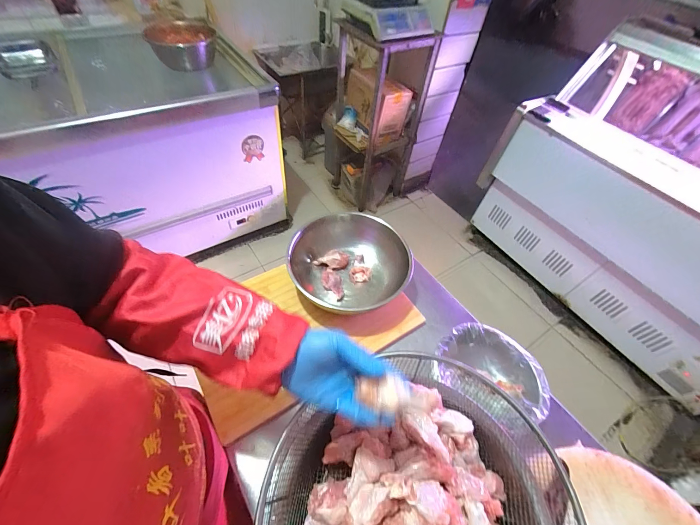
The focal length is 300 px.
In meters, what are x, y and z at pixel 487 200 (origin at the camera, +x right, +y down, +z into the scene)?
(0.853, -0.387, 1.866)

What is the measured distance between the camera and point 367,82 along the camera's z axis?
168.1 cm

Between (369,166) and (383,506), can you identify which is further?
(369,166)

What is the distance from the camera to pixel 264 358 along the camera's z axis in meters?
0.329

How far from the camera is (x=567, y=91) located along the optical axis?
1470mm

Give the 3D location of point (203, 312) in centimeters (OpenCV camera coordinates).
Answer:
(-16.3, 5.5, 33.3)

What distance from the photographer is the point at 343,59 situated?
5.842 feet

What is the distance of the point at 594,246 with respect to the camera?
1.517m

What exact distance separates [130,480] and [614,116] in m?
2.814

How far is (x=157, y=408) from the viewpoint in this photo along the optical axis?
304 millimetres

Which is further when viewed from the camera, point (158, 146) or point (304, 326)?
point (158, 146)

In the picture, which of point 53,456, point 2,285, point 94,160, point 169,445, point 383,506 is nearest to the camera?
point 53,456

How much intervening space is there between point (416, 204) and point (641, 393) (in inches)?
63.16

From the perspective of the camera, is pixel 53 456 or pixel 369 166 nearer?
pixel 53 456

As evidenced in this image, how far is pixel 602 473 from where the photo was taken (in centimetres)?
53.9

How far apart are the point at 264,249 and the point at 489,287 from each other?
1.396 meters

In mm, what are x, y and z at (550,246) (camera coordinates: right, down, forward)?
(1117, -90, 1682)

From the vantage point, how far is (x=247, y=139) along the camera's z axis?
135.3 centimetres

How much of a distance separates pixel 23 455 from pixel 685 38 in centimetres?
247.6

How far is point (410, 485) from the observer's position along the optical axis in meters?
0.402

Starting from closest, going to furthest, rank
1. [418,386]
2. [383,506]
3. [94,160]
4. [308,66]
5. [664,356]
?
[383,506] < [418,386] < [94,160] < [664,356] < [308,66]

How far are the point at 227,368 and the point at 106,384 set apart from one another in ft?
0.402

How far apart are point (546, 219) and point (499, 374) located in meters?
1.361
